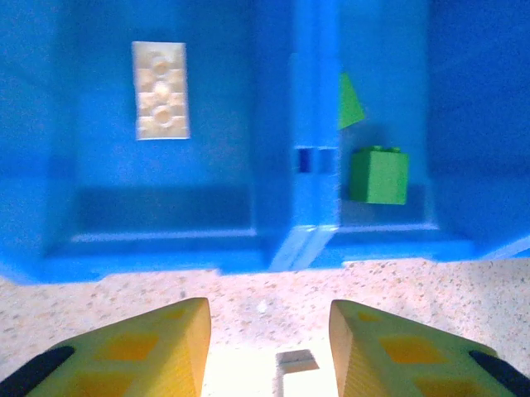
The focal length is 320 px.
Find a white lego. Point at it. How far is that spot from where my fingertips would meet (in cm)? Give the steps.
Where the fingertips would meet: at (269, 316), depth ≈ 9.3 cm
White lego: at (159, 61), depth ≈ 21.4 cm
Ahead = object depth - fingertip depth = 21.4 - 9.3 = 12.1 cm
Right of the fingertips ≈ -7.2 cm
Down from the fingertips ≈ -12.5 cm
Straight-line distance = √(ahead² + right² + down²) = √(12.1² + (-7.2)² + (-12.5)²) = 18.8 cm
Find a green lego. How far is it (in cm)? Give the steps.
Location: (379, 169)
Edges: (377, 202), (380, 146)
Size in the image = √((380 - 377)² + (202 - 146)²) = 56 px
Physical size ≈ 4.4 cm
Distance from the camera = focal length × physical size / size in the image = 320 × 4.4 / 56 = 25.1 cm
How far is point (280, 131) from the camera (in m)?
0.17
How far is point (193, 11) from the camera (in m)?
0.24
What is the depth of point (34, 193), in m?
0.17
